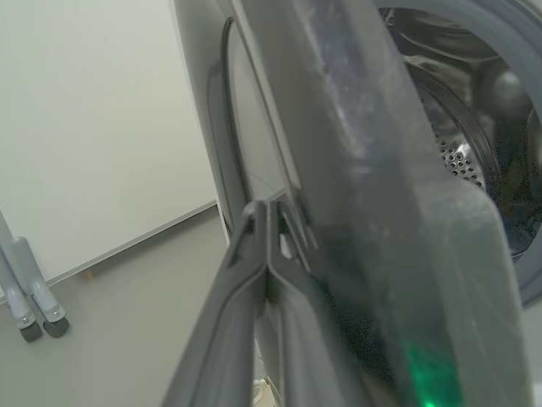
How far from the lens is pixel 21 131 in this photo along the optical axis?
100.0cm

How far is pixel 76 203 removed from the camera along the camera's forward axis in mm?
1118

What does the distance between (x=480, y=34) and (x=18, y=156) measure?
1.150m

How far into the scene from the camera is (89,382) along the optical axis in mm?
800

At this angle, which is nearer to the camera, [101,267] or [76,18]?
[76,18]

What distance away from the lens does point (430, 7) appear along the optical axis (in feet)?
0.885

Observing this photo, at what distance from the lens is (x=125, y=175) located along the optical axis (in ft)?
3.909

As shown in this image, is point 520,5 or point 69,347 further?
point 69,347

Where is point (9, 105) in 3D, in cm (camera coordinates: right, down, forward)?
(-72.9, -27.4, 97.2)

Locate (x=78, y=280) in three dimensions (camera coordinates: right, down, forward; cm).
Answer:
(-68.7, 27.5, 125.9)

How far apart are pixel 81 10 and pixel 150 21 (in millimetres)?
208

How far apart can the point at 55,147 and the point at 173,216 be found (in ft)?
1.466

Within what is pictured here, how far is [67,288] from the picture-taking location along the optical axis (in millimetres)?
1225

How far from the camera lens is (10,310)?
100.9 cm

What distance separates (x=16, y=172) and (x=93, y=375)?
619 millimetres

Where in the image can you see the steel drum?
[468, 136]

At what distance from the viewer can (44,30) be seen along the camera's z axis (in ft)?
3.245
